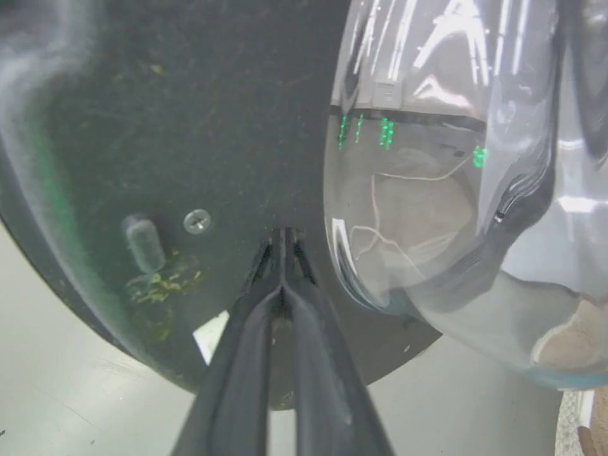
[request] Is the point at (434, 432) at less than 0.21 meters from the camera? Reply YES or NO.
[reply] NO.
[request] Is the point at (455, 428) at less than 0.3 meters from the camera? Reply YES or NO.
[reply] NO.
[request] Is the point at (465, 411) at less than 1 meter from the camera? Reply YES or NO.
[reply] YES.
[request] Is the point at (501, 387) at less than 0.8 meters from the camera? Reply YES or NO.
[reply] YES.
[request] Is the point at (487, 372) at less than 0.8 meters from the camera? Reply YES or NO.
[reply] YES.
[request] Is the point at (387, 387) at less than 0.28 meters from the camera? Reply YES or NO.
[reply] NO.
